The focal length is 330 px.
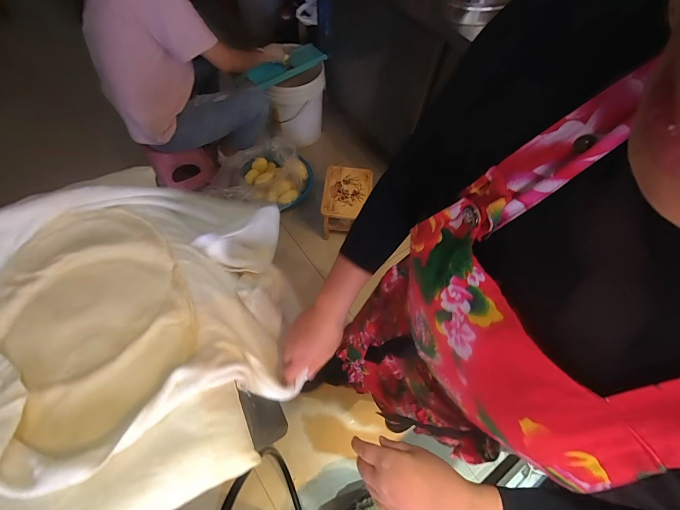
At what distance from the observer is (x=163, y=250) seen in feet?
1.63

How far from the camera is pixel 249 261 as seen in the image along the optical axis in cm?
59.5

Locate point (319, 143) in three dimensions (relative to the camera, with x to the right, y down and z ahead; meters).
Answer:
(-0.115, -0.609, 1.798)

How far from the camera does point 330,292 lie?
1.590 feet

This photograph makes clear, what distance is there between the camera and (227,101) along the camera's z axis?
1.34 meters

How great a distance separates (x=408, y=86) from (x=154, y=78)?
121.6cm

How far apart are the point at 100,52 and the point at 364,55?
110.2cm

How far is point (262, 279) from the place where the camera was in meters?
0.62

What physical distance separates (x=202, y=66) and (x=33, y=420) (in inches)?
49.30

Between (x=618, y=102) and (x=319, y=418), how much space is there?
125.6cm

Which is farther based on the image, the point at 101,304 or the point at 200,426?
the point at 101,304

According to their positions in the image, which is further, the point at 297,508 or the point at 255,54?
the point at 255,54

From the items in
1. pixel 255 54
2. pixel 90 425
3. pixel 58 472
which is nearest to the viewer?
pixel 58 472

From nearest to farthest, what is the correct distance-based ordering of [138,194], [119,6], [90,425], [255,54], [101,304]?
[90,425] → [101,304] → [138,194] → [119,6] → [255,54]

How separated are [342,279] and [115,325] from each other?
0.32 metres

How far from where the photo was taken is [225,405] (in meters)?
0.42

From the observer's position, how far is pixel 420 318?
0.32m

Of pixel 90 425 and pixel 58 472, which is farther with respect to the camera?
pixel 90 425

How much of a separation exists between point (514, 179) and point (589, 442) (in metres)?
0.17

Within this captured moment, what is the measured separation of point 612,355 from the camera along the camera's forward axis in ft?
0.57

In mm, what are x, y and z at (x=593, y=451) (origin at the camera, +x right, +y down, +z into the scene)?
(153, 118, 198)

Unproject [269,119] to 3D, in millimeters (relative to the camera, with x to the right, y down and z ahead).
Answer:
(-329, -633, 1531)

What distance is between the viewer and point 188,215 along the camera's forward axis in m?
0.57
